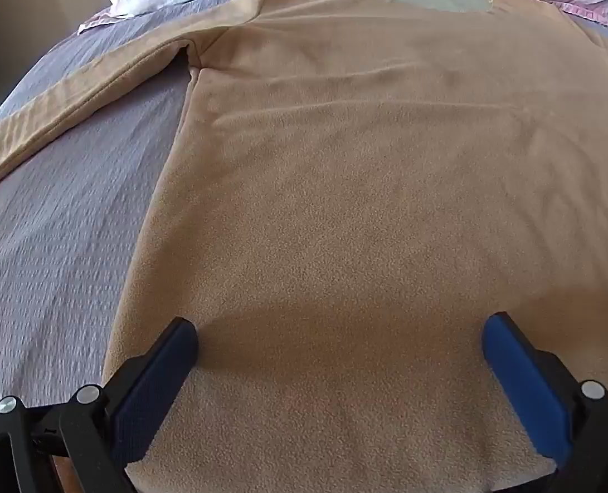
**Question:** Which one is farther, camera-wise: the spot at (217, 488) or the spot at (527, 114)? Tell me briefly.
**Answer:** I think the spot at (527, 114).

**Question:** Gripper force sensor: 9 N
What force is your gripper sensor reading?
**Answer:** 9 N

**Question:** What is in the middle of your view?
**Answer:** A tan long-sleeved top

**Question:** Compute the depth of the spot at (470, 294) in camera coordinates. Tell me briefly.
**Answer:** Depth: 0.111 metres.

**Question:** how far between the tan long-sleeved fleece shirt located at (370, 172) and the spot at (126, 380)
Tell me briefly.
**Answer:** Looks like 0.122 metres.

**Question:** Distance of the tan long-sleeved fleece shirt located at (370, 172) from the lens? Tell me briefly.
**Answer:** Maybe 0.144 metres.

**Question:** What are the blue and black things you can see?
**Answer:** My gripper's fingers

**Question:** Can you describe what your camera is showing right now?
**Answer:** A tan long-sleeved top is laid out on a grey-lilac sheet, with the two blue-padded fingers of my gripper at its lower end.

